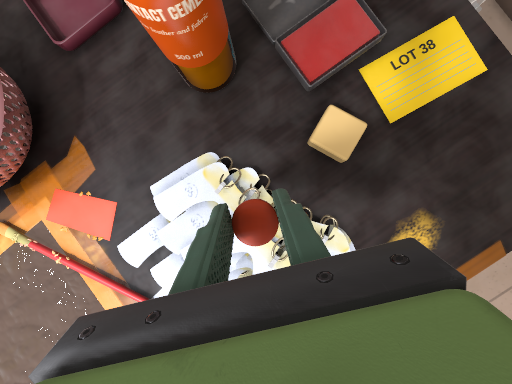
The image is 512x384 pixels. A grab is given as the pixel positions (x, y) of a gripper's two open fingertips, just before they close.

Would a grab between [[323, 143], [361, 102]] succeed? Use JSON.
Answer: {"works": false, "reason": "finger_hits_object"}

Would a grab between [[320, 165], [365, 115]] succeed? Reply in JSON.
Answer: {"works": true}

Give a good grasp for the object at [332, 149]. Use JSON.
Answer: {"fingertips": [[308, 121], [361, 150]]}

